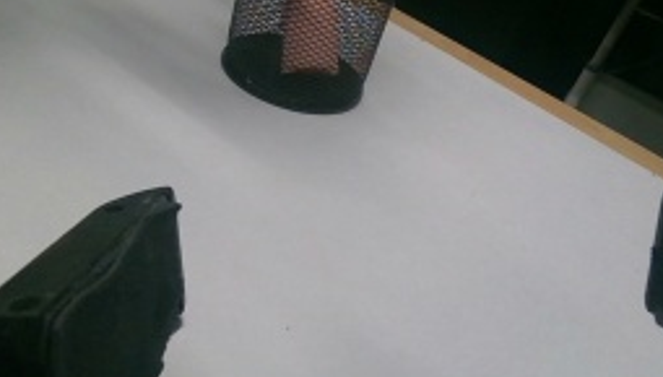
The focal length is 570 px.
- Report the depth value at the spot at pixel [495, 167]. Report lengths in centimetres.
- 31.8 centimetres
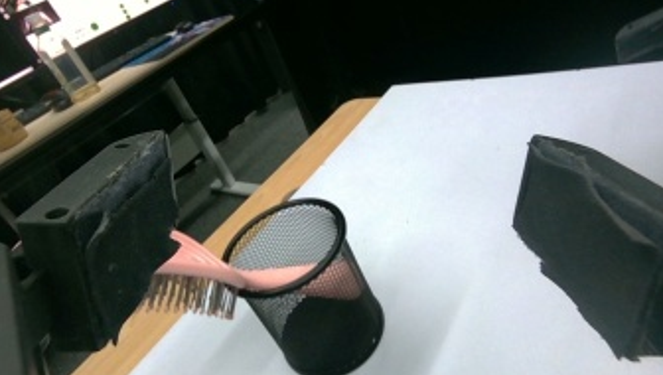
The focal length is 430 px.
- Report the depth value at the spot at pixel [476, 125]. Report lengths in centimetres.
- 49.5 centimetres
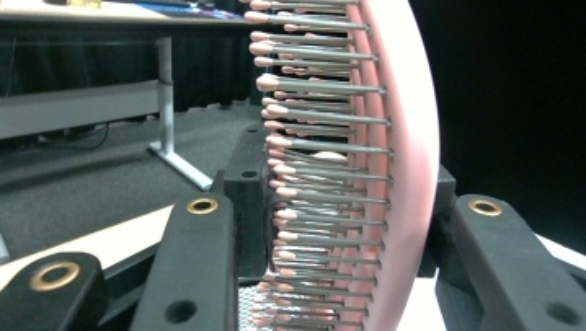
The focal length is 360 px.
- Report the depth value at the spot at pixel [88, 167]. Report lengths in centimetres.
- 163.2 centimetres
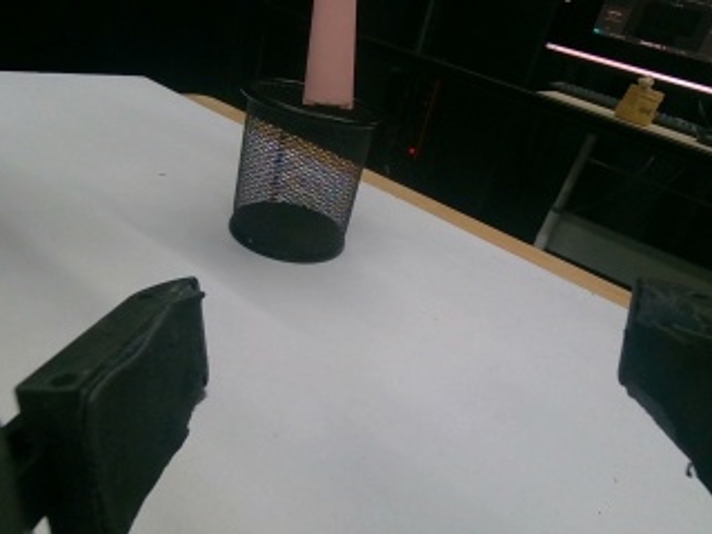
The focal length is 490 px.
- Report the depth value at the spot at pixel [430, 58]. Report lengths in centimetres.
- 116.9 centimetres
